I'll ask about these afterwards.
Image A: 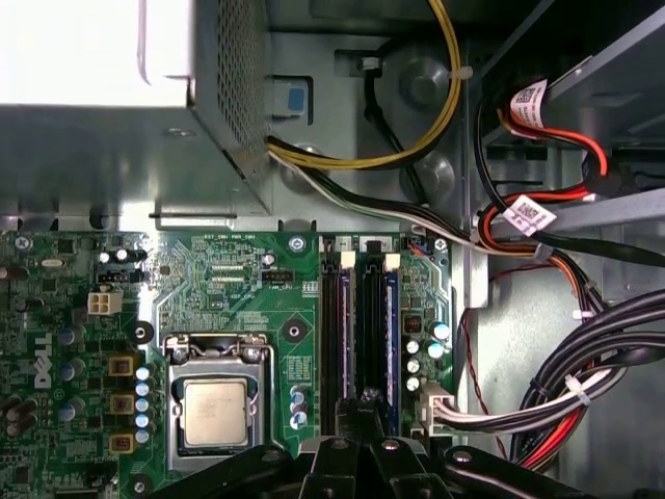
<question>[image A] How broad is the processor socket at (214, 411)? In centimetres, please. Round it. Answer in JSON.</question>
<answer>{"value_cm": 3}</answer>
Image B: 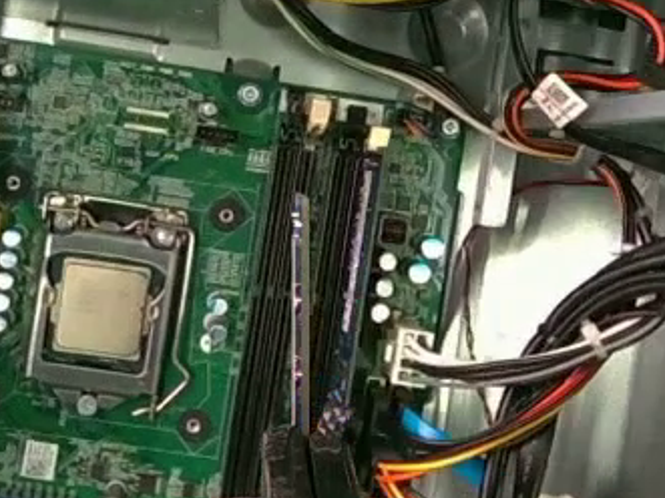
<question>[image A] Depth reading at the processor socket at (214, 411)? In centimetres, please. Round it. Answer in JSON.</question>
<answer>{"value_cm": 20}</answer>
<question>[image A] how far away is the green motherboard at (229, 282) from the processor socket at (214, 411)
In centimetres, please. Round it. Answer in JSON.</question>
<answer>{"value_cm": 6}</answer>
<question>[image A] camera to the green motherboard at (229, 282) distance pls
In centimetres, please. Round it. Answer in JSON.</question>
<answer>{"value_cm": 21}</answer>
